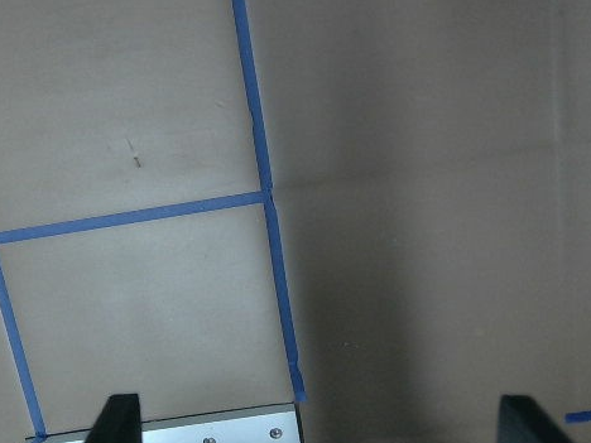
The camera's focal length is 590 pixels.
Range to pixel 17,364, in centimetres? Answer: 51.0
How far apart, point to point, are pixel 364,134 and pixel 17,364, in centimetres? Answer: 36.1
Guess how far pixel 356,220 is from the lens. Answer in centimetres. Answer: 49.2
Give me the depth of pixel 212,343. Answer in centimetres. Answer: 51.2
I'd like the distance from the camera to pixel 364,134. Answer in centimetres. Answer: 47.6
